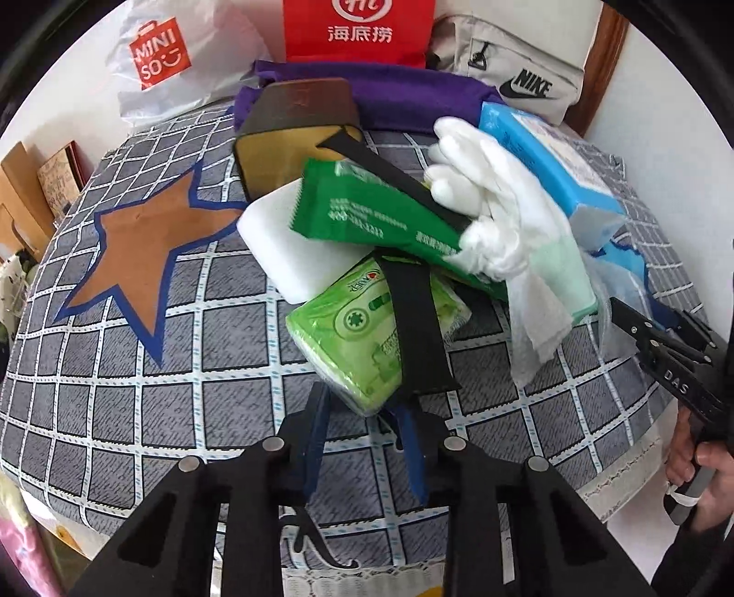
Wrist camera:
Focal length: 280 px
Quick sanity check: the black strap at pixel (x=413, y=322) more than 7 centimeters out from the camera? Yes.
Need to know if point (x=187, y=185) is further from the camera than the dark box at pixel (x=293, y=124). Yes.
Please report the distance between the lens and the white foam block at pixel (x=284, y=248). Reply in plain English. About 11.1 centimeters from the camera.
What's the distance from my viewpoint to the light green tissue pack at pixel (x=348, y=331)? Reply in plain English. Roughly 11.1 centimeters from the viewpoint.
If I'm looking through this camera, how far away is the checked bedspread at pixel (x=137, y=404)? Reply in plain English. The camera is 11.4 centimeters from the checked bedspread at pixel (x=137, y=404).
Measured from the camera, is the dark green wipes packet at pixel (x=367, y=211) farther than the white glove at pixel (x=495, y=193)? No.
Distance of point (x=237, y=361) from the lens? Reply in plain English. About 13.1 centimeters.
